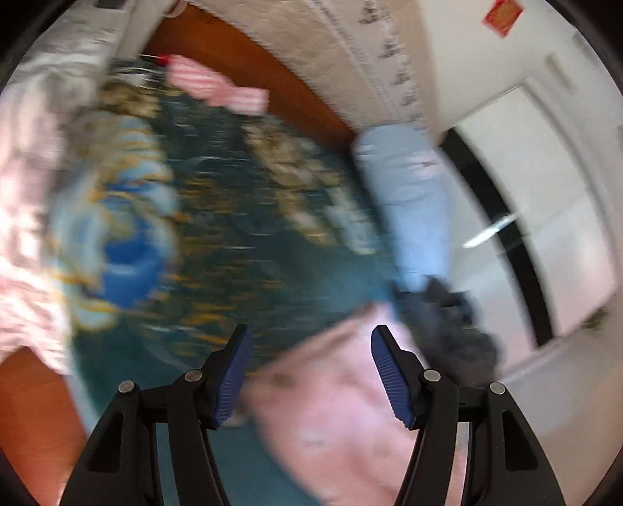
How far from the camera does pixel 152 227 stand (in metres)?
0.170

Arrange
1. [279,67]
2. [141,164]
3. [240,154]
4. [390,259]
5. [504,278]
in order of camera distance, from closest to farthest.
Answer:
[141,164] → [240,154] → [279,67] → [390,259] → [504,278]

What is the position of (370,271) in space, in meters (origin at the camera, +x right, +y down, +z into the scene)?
(0.142, 0.006, 0.541)

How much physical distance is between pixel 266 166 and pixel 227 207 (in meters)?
0.172

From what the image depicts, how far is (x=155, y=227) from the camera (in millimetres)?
172

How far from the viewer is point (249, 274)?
9.47 inches

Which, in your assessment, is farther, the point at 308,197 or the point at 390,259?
the point at 390,259

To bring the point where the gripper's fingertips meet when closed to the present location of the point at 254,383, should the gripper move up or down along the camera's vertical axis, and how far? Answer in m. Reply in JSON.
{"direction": "down", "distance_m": 0.060}

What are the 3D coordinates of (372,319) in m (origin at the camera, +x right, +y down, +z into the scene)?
(0.097, 0.078, 0.356)

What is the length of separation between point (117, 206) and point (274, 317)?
18.4 centimetres

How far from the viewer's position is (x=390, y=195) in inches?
30.41

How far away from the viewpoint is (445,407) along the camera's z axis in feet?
0.187

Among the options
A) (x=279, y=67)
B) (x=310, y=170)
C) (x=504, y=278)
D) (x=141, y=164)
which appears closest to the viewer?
(x=141, y=164)

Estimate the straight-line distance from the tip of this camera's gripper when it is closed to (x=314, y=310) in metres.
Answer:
0.170

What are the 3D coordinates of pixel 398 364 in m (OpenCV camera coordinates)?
(0.035, 0.038, 0.084)

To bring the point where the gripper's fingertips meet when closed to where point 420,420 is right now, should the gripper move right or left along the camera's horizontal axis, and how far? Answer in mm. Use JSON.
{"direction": "right", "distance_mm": 37}

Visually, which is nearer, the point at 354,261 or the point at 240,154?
the point at 240,154

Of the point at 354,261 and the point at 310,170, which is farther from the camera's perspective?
the point at 310,170

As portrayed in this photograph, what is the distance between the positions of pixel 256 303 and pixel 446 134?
206.9 centimetres

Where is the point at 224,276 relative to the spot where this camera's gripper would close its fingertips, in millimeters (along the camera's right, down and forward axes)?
(-78, -27, 82)

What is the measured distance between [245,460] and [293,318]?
15.9 centimetres

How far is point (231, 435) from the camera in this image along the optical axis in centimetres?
13.7

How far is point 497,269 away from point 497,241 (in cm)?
21.8

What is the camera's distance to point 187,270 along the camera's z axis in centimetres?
18.2

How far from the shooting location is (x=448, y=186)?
2.885 feet

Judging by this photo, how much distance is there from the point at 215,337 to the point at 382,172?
799 mm

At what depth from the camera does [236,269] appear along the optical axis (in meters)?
0.231
